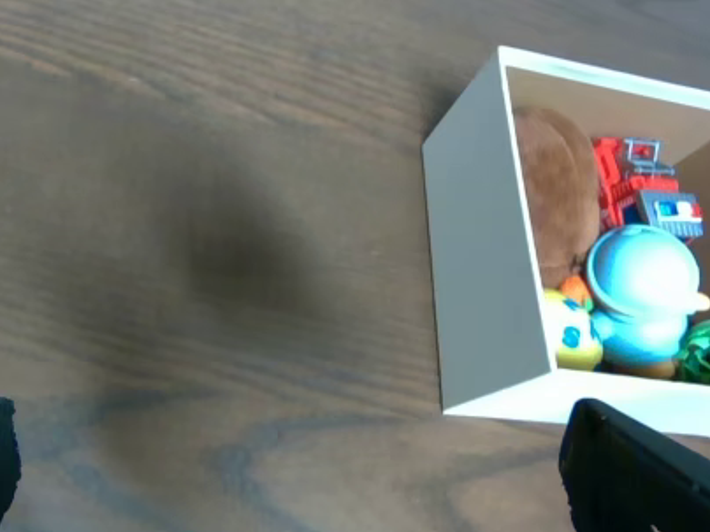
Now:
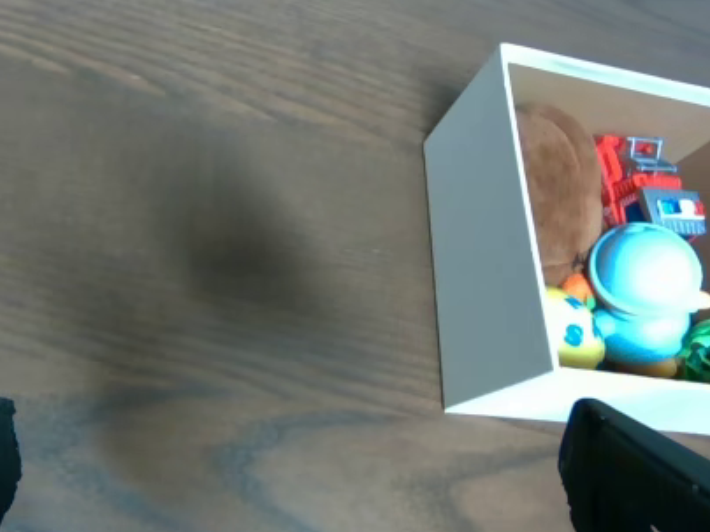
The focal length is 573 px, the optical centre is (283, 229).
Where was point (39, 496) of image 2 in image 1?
[38, 497]
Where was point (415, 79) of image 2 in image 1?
[413, 82]
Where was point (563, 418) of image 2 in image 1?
[562, 419]
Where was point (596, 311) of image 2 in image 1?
[594, 313]
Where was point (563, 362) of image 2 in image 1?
[560, 364]
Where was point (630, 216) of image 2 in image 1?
[627, 219]
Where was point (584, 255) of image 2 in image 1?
[581, 257]
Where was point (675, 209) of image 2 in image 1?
[672, 211]
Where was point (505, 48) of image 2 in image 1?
[503, 51]
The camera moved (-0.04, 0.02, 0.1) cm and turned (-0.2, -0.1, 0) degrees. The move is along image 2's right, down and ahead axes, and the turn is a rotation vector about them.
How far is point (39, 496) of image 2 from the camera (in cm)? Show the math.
Match in image 1: (38, 497)
Lens distortion: small
Without the rotation = (38, 497) rotated by (0.2, 0.1, 0) degrees = (40, 494)
Shift in y = 494 - 496 = -2 px, too small to triangulate
Depth by eye ≈ 26.0 cm
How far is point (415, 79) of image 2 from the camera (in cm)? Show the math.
Match in image 1: (413, 82)
Lens distortion: small
Without the rotation = (413, 82) rotated by (0.2, 0.1, 0) degrees = (414, 80)
Shift in x = 414 - 415 = -1 px, too small to triangulate
Depth by eye ≈ 43.4 cm
